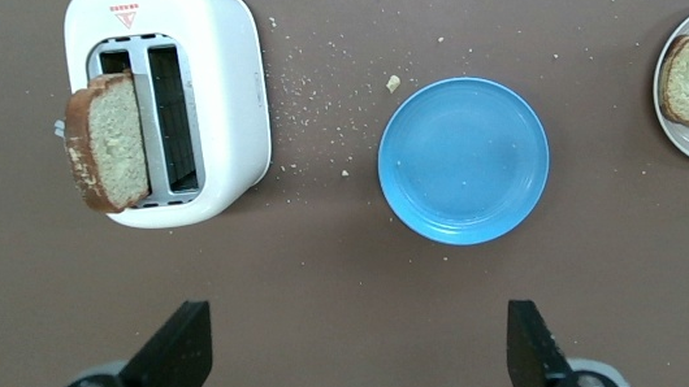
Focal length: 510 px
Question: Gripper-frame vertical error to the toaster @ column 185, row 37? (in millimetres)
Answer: up 110

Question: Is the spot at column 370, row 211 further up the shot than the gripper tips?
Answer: yes

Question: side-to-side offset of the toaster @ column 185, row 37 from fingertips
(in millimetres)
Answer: left 165

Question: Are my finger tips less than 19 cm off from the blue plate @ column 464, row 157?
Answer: no

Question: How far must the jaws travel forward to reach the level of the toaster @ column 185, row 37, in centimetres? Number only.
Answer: 26.9

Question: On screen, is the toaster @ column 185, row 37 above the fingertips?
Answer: yes

